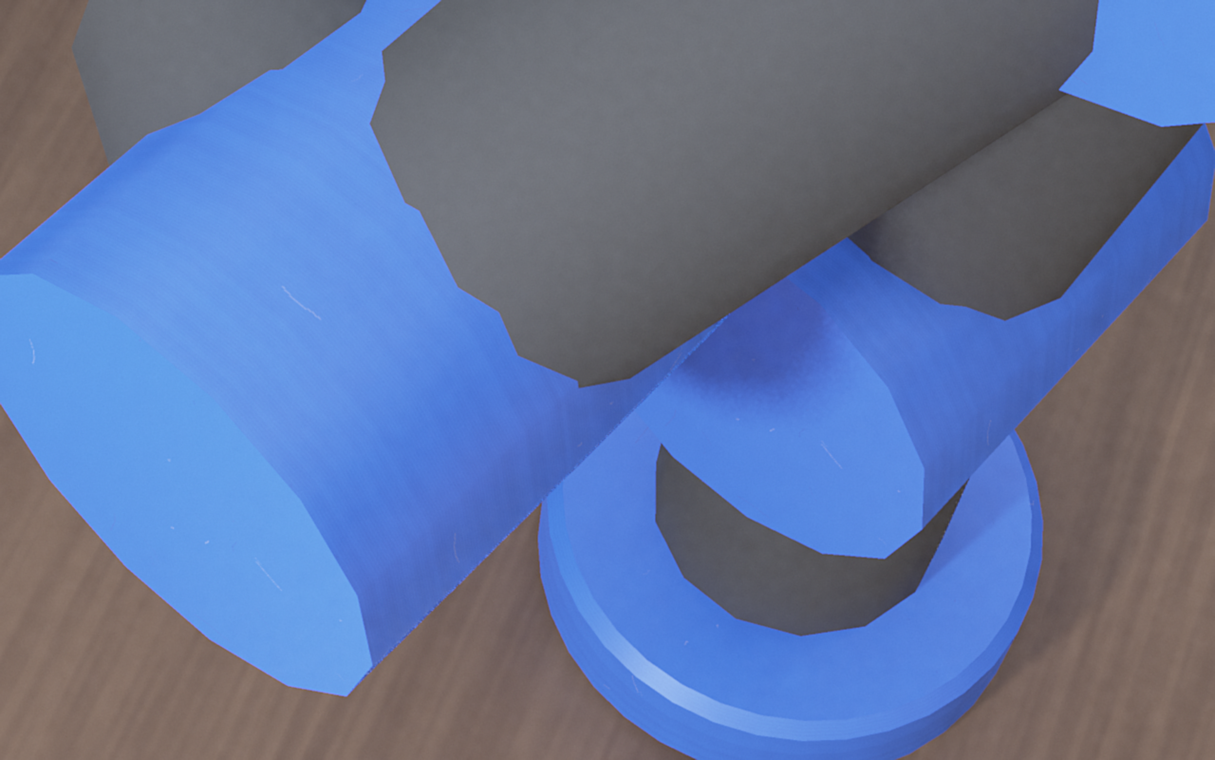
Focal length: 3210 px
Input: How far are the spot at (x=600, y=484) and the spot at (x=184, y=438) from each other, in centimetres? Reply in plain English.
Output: The distance is about 30.3cm.
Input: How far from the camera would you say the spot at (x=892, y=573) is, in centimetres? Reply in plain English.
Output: 83.6cm or so.
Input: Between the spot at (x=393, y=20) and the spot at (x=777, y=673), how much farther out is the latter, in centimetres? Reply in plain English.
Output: The gap is 24.6cm.
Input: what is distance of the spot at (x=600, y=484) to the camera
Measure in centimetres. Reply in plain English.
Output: The camera is 87.4cm from the spot at (x=600, y=484).
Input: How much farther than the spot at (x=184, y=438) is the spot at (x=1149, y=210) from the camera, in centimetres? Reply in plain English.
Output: By about 15.6cm.
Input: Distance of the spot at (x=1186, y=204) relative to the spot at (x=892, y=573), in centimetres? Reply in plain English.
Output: They're about 14.0cm apart.
